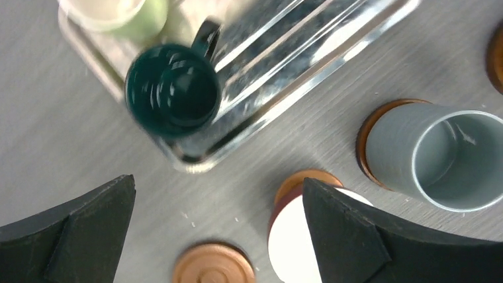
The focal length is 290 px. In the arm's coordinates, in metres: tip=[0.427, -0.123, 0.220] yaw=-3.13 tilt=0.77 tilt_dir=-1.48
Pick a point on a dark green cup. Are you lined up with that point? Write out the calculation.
Dark green cup: at (172, 86)
Going straight down, the gripper lands at: (232, 144)
Error right in the picture ≈ -0.062 m
Error up in the picture ≈ 0.067 m
Picture right, in the arm's axes = (cos(yaw), sin(yaw)) = (cos(-3.13), sin(-3.13)) = (-1.000, -0.012)
Picture up, in the arm's axes = (-sin(yaw), cos(yaw)) = (0.012, -1.000)
Move = error right · picture right + error up · picture up = -0.062 · (-1.000, -0.012) + 0.067 · (0.012, -1.000) = (0.063, -0.066) m
Target = tip + move = (0.427, -0.123) + (0.063, -0.066) = (0.490, -0.189) m
Distance to move = √(0.063² + (-0.066)²) = 0.091 m
Lined up (within 0.02 m)? 0.091 ≥ 0.02, so no
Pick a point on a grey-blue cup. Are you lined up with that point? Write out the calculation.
Grey-blue cup: at (433, 149)
Going straight down, the gripper lands at: (232, 144)
Error right in the picture ≈ 0.233 m
Error up in the picture ≈ -0.003 m
Picture right, in the arm's axes = (cos(yaw), sin(yaw)) = (cos(-3.13), sin(-3.13)) = (-1.000, -0.012)
Picture up, in the arm's axes = (-sin(yaw), cos(yaw)) = (0.012, -1.000)
Move = error right · picture right + error up · picture up = 0.233 · (-1.000, -0.012) + (-0.003) · (0.012, -1.000) = (-0.233, 0.000) m
Target = tip + move = (0.427, -0.123) + (-0.233, 0.000) = (0.194, -0.123) m
Distance to move = √((-0.233)² + 0.000²) = 0.233 m
Lined up (within 0.02 m)? 0.233 ≥ 0.02, so no
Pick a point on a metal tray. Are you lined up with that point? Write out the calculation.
Metal tray: at (297, 29)
Going straight down, the gripper lands at: (232, 144)
Error right in the picture ≈ 0.075 m
Error up in the picture ≈ 0.133 m
Picture right, in the arm's axes = (cos(yaw), sin(yaw)) = (cos(-3.13), sin(-3.13)) = (-1.000, -0.012)
Picture up, in the arm's axes = (-sin(yaw), cos(yaw)) = (0.012, -1.000)
Move = error right · picture right + error up · picture up = 0.075 · (-1.000, -0.012) + 0.133 · (0.012, -1.000) = (-0.073, -0.134) m
Target = tip + move = (0.427, -0.123) + (-0.073, -0.134) = (0.354, -0.257) m
Distance to move = √((-0.073)² + (-0.134)²) = 0.153 m
Lined up (within 0.02 m)? 0.153 ≥ 0.02, so no
